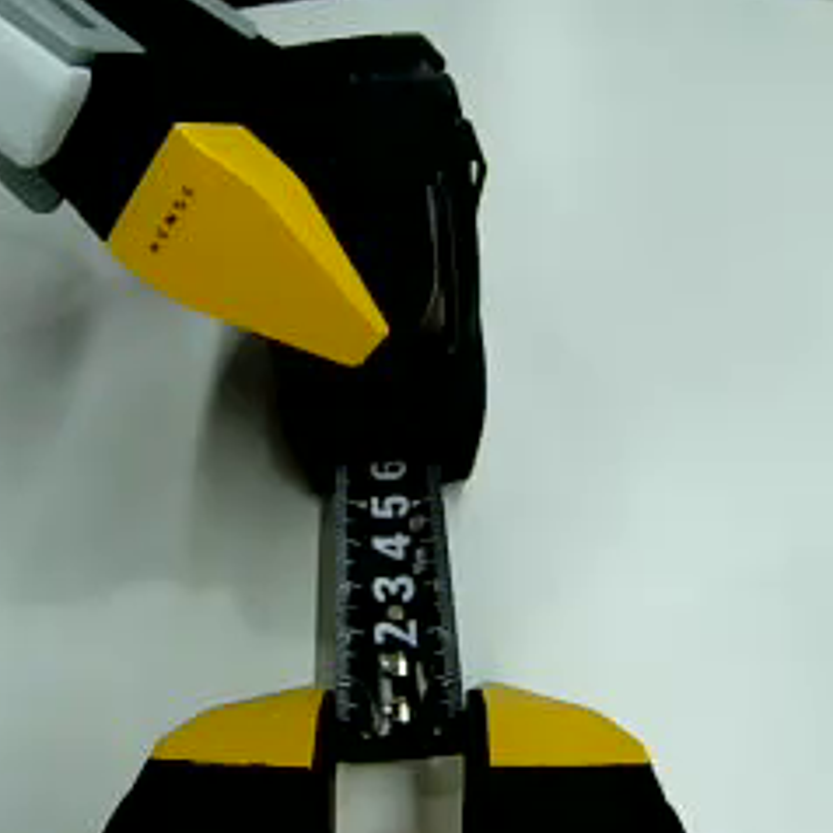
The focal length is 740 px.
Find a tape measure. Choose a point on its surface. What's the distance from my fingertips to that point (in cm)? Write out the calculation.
Where the fingertips would meet: pixel (424, 659), depth ~ 12.5 cm
Tape measure: pixel (397, 691), depth ~ 11.7 cm
Forward = object depth - fingertip depth = 11.7 - 12.5 = -0.8 cm
Right of the fingertips ~ -0.5 cm
Down from the fingertips ~ 0.2 cm
Straight-line distance = sqrt(forward**2 + right**2 + down**2) = sqrt((-0.8)**2 + (-0.5)**2 + 0.2**2) = 1.0 cm
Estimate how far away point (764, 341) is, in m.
0.198
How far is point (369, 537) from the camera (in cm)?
15.0
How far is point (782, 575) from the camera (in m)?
0.145
